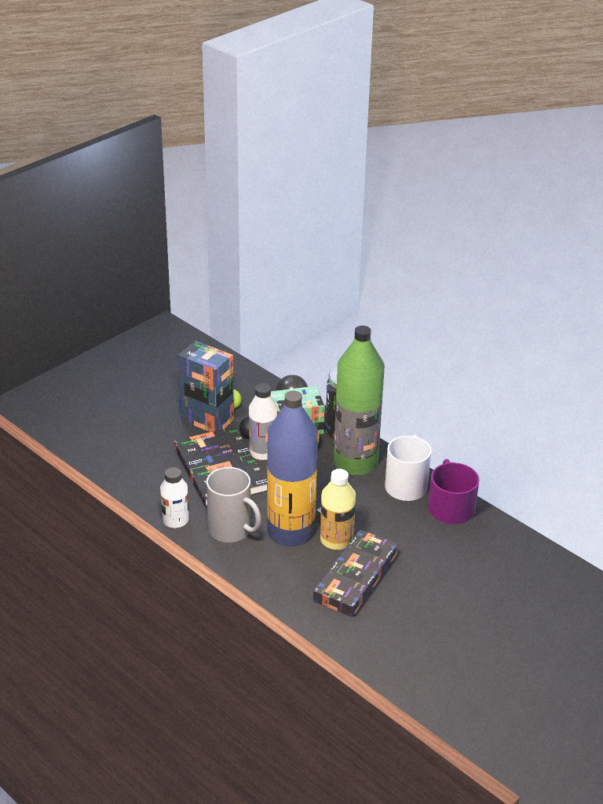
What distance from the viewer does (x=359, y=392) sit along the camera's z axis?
2.474 metres

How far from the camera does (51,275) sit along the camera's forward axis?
8.981 feet

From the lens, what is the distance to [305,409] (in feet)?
8.689

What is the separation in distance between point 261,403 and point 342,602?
45.9cm

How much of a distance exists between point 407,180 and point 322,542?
323.8cm

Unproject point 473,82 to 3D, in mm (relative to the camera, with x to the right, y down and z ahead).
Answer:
(748, -1391, 5817)

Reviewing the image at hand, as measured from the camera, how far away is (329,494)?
236.9cm

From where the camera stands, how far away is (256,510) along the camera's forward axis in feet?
7.815

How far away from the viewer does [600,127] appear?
19.215 ft

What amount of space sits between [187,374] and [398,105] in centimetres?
344.5

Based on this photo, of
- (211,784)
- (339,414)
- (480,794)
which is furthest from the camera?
(339,414)

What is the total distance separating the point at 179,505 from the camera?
95.95 inches

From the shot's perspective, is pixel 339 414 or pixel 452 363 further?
pixel 452 363

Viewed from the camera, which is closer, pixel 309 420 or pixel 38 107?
pixel 309 420

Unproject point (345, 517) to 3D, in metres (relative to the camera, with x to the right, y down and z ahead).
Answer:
(0.078, 0.205, 2.383)

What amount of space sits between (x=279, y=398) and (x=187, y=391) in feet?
0.604

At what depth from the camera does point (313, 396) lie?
2.676 meters
